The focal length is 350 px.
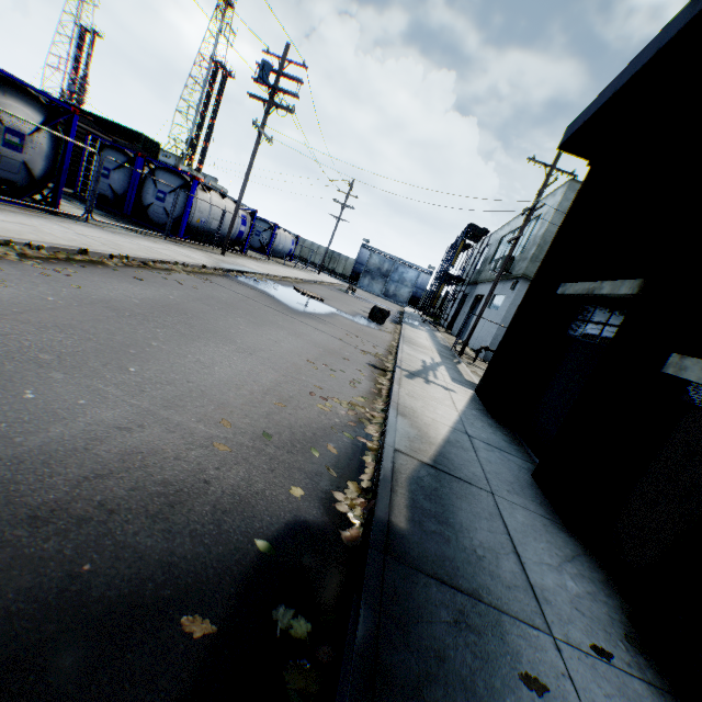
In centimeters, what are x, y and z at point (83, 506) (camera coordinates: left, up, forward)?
(176, -102, 231)

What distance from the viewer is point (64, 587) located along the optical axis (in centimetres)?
184

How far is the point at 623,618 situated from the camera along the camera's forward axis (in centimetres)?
311

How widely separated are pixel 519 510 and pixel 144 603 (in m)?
3.99

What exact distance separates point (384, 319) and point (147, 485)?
16510 millimetres

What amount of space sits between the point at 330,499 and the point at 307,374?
11.0 feet

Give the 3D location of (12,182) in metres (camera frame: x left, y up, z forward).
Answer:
(9.12, 4.54, 9.46)

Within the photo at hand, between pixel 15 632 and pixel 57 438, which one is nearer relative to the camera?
pixel 15 632

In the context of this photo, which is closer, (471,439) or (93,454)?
(93,454)

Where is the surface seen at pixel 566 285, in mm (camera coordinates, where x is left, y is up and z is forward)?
(-4394, 1331, 7156)

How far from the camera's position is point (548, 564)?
3.44 meters

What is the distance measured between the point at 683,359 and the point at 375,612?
12.9 feet

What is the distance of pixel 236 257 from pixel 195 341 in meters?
15.6

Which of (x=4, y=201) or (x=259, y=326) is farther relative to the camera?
(x=4, y=201)

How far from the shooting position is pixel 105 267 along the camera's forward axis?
26.3 feet

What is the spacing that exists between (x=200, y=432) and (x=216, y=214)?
18411 mm

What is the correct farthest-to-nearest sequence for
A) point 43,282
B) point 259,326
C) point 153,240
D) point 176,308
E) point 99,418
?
point 153,240 → point 259,326 → point 176,308 → point 43,282 → point 99,418

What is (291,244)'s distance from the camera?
121ft

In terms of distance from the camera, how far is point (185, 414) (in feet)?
12.4

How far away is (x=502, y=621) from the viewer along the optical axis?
8.29 ft

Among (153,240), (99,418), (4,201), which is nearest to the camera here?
(99,418)

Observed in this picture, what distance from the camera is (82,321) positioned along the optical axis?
16.0 ft

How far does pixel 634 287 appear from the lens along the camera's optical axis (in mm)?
4965
